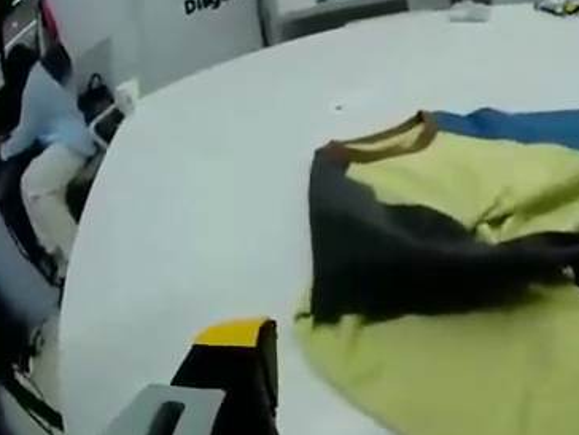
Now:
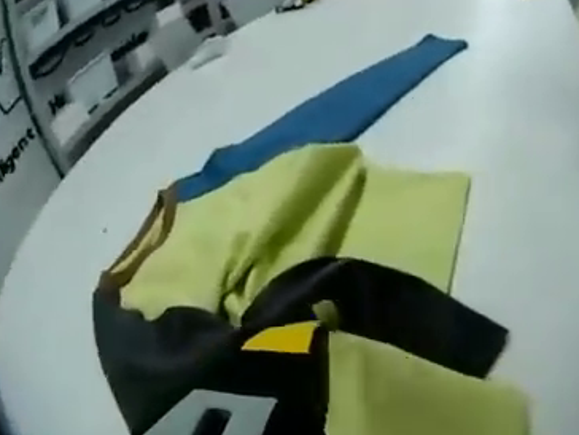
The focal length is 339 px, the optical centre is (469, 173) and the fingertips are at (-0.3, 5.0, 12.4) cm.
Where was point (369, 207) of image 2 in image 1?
out of view
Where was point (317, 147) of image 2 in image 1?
out of view
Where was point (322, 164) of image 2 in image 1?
out of view
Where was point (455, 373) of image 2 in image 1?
out of view
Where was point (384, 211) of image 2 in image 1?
out of view
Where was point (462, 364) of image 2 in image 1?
out of view
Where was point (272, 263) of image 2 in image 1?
[527, 221]
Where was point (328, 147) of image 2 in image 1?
out of view
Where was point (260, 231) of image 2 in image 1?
[528, 194]
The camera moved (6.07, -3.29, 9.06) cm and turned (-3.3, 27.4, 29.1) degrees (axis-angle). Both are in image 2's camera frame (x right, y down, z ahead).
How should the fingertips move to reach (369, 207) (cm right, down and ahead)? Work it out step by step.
Match in image 1: out of view, so can't triangulate
Estimated depth ≈ 24.2 cm
Right of the camera ≈ -7.4 cm
Down from the camera ≈ 2.6 cm
Offset = (right, down, depth) - fingertips = (-7.4, 2.6, 24.2) - (-0.3, 5.0, 12.4) = (-7.1, -2.4, 11.8) cm
Between the fingers? no
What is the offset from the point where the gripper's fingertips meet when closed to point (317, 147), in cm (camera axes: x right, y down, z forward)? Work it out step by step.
Match in image 1: out of view, so can't triangulate
Estimated depth ≈ 23.9 cm
Right of the camera ≈ -11.6 cm
Down from the camera ≈ -1.9 cm
Offset = (right, down, depth) - fingertips = (-11.6, -1.9, 23.9) - (-0.3, 5.0, 12.4) = (-11.3, -6.9, 11.5) cm
Between the fingers? no
